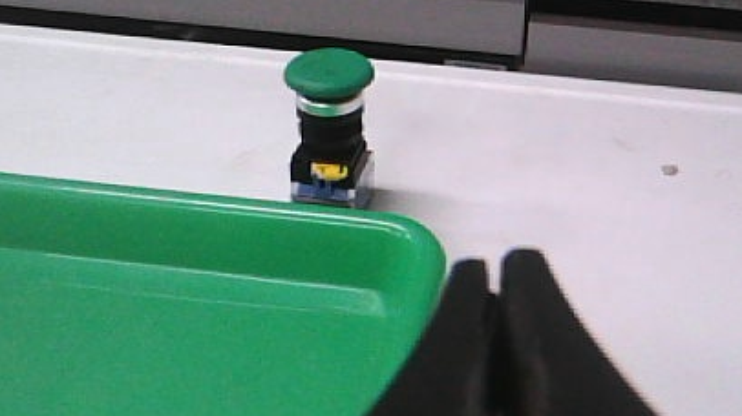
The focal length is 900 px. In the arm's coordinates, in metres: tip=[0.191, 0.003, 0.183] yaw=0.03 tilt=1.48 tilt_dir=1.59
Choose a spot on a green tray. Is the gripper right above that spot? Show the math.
Green tray: pixel (139, 362)
Going straight down, the gripper lands: below the image
Error right in the image ≈ -0.123 m
Error up in the image ≈ 0.163 m
Image right, in the arm's axes = (cos(yaw), sin(yaw)) = (cos(0.03), sin(0.03)) = (1.000, 0.030)
Image up, in the arm's axes = (-sin(yaw), cos(yaw)) = (-0.030, 1.000)
Move = error right · image right + error up · image up = -0.123 · (1.000, 0.030) + 0.163 · (-0.030, 1.000) = (-0.128, 0.159) m
New position = tip + move = (0.191, 0.003) + (-0.128, 0.159) = (0.063, 0.162) m
Length of the move = √((-0.128)² + 0.159²) = 0.204 m
Lined up (within 0.02 m)? 0.204 ≥ 0.02, so no
